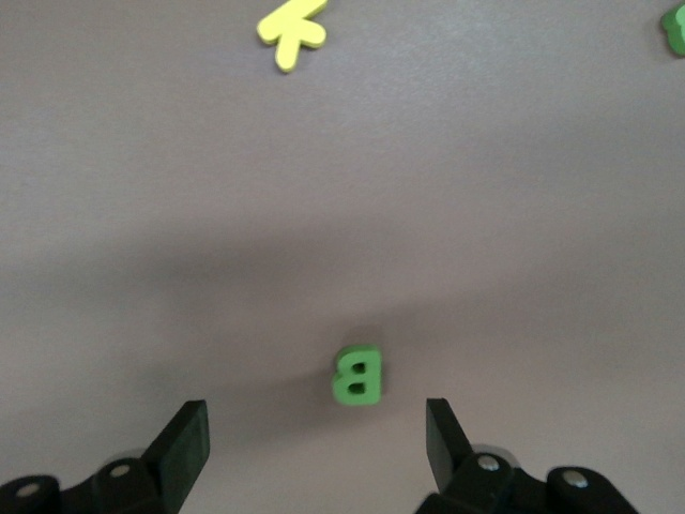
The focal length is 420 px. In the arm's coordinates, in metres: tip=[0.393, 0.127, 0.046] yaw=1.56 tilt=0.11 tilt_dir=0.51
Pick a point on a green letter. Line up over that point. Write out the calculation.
Green letter: at (358, 377)
Spot straight below the gripper: (317, 350)
Gap right in the image ≈ 0.021 m
Gap up in the image ≈ -0.013 m
Image right, in the arm's axes = (cos(yaw), sin(yaw)) = (cos(1.56), sin(1.56)) = (0.011, 1.000)
Image up, in the arm's axes = (-sin(yaw), cos(yaw)) = (-1.000, 0.011)
Move = gap right × image right + gap up × image up = 0.021 × (0.011, 1.000) + (-0.013) × (-1.000, 0.011) = (0.013, 0.021) m
New position = tip + move = (0.393, 0.127) + (0.013, 0.021) = (0.406, 0.148) m
Length of the move = √(0.013² + 0.021²) = 0.025 m
Lined up to begin with (within 0.02 m)? 0.025 ≥ 0.02, so no
